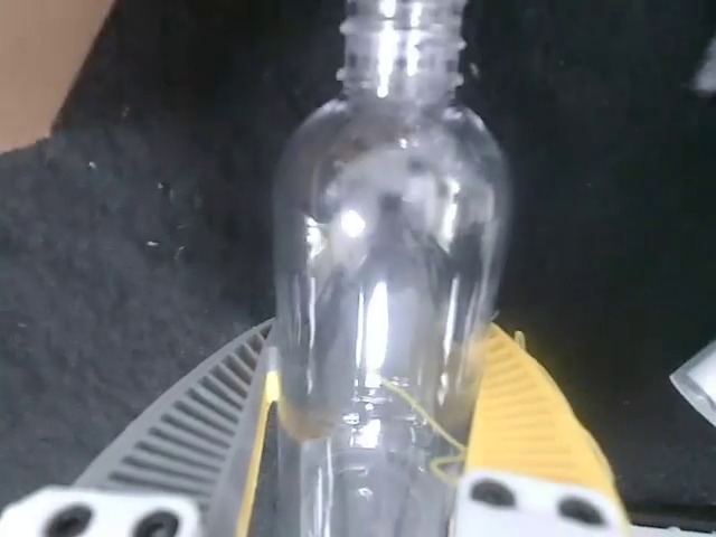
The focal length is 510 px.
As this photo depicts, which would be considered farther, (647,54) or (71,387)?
(71,387)

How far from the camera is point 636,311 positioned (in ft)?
0.40

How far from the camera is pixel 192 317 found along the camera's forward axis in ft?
0.42

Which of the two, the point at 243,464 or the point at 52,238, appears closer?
the point at 243,464

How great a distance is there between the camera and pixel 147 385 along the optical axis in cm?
13.6

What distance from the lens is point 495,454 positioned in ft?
0.29

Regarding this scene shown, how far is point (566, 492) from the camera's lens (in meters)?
0.08

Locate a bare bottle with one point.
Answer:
(386, 201)

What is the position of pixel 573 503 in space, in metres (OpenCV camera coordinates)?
(0.034, 0.036, 0.075)

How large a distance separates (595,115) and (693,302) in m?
0.05

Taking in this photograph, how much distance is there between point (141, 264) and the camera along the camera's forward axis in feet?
0.41

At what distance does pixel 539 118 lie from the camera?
10.8 cm

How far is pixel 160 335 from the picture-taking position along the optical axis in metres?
0.13

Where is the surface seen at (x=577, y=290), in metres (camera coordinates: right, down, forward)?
(0.055, 0.007, 0.122)

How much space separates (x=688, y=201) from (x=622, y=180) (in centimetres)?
1.6

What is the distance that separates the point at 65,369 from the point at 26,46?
0.09 metres

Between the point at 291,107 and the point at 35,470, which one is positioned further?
the point at 35,470

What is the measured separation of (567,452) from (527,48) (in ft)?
0.25
